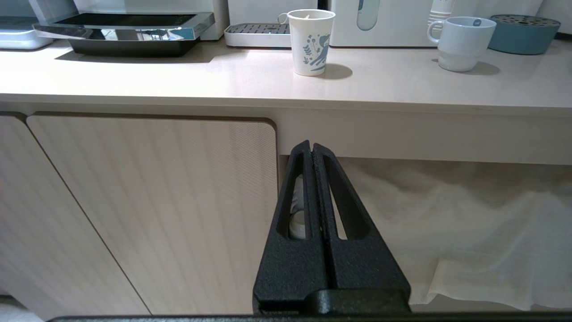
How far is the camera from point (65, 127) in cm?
46.8

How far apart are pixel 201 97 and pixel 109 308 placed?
0.820 meters

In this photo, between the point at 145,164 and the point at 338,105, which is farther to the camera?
the point at 145,164

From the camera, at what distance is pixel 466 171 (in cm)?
72.3

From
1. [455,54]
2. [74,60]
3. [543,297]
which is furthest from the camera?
[543,297]

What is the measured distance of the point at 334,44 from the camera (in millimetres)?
594

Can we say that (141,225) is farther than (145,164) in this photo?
Yes

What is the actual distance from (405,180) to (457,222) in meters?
0.152

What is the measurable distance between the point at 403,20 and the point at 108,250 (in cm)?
81.6

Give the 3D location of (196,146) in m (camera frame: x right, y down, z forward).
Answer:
(-0.146, -0.026, 0.469)

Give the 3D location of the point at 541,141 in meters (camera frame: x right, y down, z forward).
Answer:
(0.384, -0.032, 0.439)

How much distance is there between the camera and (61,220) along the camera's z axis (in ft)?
2.061

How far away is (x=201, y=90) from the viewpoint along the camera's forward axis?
44.1cm

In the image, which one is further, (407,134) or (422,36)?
(422,36)

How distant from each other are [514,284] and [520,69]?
1.680 ft

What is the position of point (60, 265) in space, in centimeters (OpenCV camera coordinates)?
(-59.6, 27.0, 75.7)

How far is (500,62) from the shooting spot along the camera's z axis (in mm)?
539

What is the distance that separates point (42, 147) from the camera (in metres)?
0.501

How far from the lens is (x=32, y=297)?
91.3cm

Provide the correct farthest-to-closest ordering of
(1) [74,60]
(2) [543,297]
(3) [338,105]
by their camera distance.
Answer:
(2) [543,297]
(1) [74,60]
(3) [338,105]

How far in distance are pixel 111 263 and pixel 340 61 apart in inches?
28.15

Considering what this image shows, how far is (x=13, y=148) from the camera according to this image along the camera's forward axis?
1.672 feet

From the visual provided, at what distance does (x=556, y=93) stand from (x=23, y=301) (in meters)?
1.472
